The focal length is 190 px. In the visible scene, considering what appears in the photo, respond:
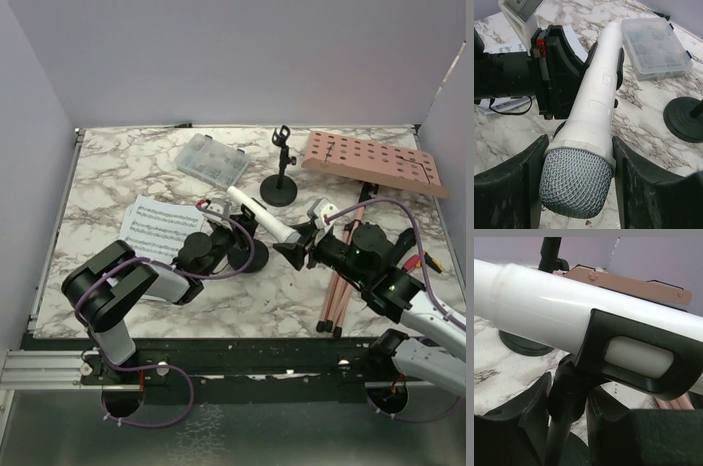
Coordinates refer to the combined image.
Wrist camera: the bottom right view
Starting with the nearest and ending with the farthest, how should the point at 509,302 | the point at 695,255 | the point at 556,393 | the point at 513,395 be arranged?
the point at 509,302 < the point at 556,393 < the point at 513,395 < the point at 695,255

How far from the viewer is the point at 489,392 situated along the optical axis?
249 mm

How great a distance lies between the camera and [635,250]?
69.6cm

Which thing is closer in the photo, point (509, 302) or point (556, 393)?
point (509, 302)

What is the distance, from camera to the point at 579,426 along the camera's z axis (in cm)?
3.1

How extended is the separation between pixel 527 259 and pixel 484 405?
466 millimetres

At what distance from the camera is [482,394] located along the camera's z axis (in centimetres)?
24.4

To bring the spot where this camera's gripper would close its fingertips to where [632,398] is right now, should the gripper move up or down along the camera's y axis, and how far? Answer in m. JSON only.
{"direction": "down", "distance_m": 0.067}

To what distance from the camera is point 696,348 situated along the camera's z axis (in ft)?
0.231

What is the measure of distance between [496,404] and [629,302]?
0.774 ft

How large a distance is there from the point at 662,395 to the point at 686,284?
63.9cm

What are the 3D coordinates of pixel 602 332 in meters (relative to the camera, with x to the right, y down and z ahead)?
(0.005, -0.007, 0.070)

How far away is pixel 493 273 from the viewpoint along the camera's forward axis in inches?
2.93

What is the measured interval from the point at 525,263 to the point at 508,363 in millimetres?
384

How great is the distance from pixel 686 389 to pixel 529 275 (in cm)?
7.9

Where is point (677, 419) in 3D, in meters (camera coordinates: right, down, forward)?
(0.016, 0.012, 0.034)

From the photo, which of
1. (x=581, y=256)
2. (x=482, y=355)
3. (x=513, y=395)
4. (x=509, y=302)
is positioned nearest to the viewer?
(x=509, y=302)

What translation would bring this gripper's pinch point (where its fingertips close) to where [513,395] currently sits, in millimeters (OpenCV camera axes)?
(-91, 43, 112)

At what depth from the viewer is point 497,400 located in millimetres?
247

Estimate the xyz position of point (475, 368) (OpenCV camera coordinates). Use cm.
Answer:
(-16.6, 2.6, 26.4)

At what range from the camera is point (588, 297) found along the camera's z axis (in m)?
0.075

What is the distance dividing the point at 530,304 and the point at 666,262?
68.6cm

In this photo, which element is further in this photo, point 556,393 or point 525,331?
point 556,393

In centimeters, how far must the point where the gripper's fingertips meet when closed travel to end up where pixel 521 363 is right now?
18.2

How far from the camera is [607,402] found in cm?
8.5

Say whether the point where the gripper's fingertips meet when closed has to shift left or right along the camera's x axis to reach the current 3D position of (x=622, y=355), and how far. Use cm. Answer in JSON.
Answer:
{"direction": "right", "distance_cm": 3.0}

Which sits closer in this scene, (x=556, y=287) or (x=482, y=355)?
(x=556, y=287)
